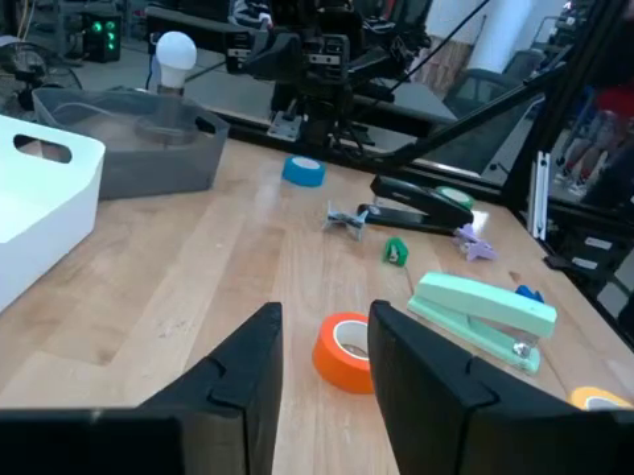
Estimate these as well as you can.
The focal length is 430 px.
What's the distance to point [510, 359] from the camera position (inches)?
approx. 15.1 inches

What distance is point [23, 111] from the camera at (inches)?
approx. 86.7 inches

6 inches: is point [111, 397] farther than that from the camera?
yes

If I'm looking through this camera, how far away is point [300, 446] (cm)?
approx. 25.6 centimetres

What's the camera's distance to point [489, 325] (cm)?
approx. 39.6 centimetres

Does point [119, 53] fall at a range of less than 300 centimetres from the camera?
no

